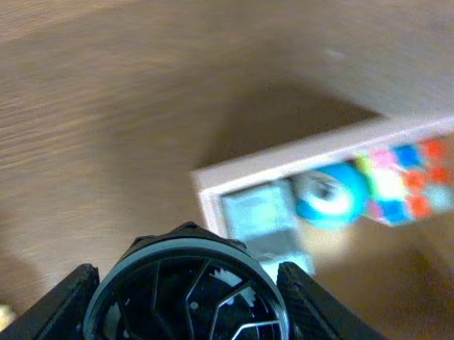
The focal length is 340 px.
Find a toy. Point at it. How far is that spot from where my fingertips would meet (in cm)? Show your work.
Where the fingertips would meet: at (187, 281), depth ≈ 9.5 cm
Toy: at (331, 187), depth ≈ 24.8 cm
Forward = object depth - fingertip depth = 24.8 - 9.5 = 15.3 cm
Right of the fingertips ≈ 10.4 cm
Down from the fingertips ≈ -1.5 cm
Distance = √(forward² + right² + down²) = √(15.3² + 10.4² + (-1.5)²) = 18.6 cm
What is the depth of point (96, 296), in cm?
8.1
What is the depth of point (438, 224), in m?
0.285
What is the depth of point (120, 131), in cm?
29.8
